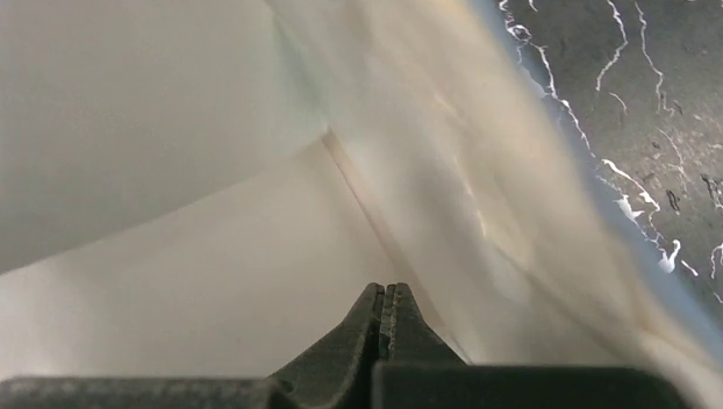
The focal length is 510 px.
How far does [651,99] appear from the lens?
11.29 inches

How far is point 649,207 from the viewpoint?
28.2cm

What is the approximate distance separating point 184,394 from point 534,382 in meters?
0.023

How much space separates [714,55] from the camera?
0.272m

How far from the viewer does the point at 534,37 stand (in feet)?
1.069

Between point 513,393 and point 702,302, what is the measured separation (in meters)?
0.298

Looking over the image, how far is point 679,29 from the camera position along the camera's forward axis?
282mm

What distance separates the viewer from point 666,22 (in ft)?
0.938

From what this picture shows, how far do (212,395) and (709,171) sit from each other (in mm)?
315

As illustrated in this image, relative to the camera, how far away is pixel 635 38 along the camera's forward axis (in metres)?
0.294

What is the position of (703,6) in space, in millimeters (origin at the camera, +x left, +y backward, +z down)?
(-196, -276, -114)

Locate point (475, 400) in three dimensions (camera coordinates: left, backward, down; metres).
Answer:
(-0.008, -0.032, 0.013)

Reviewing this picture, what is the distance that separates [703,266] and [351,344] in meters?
0.259

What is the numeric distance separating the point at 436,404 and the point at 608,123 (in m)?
0.310

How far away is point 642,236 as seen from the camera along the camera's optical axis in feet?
0.927

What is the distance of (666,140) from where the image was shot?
0.280 metres

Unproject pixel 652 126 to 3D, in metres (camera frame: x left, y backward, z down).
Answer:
(-0.172, -0.285, -0.047)
